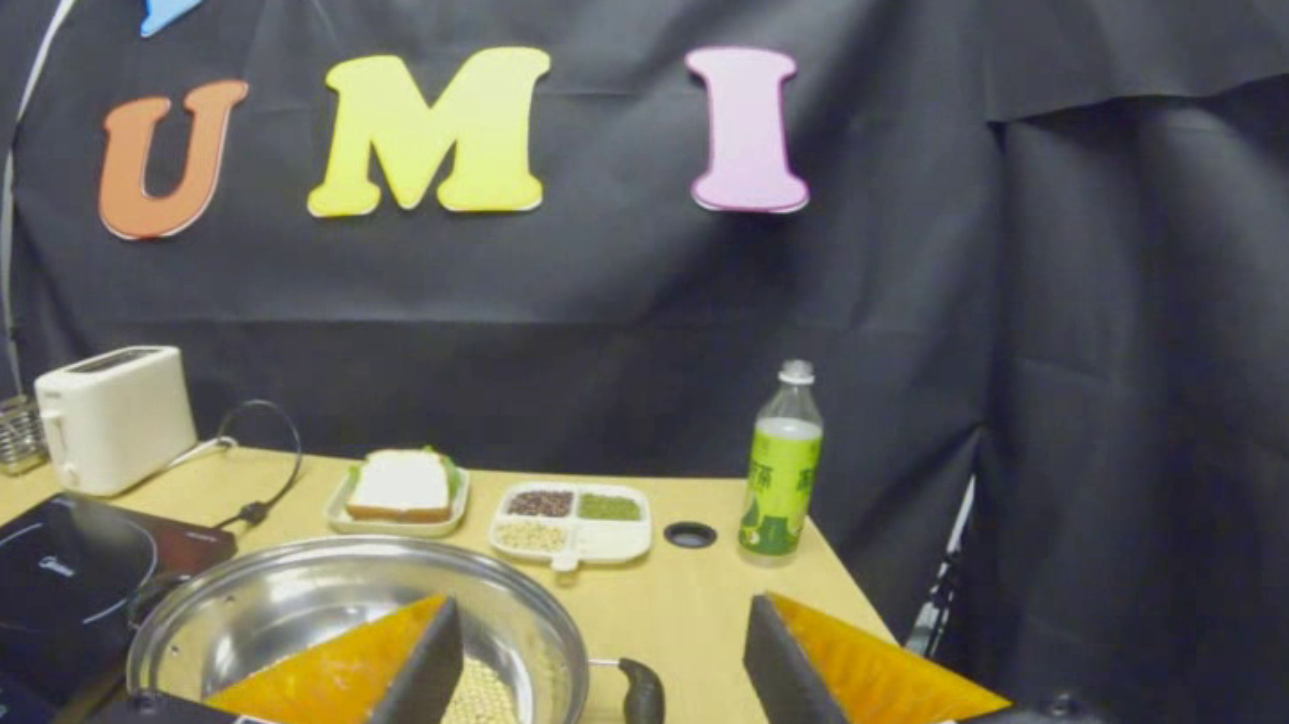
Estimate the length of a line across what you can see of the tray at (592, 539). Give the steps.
Real size ≈ 16.0 cm
Edge pixels: (491, 524), (649, 524)
Size in the image = 649 − 491 = 158 px
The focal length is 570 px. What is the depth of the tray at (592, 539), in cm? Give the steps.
Distance = focal length × real size ÷ size in the image = 570 × 16.0 ÷ 158 = 57.7 cm
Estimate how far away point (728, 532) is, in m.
0.569
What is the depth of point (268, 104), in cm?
70.1
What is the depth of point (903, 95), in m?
0.699
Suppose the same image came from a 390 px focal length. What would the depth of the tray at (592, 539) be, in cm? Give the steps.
Distance = focal length × real size ÷ size in the image = 390 × 16.0 ÷ 158 = 39.5 cm
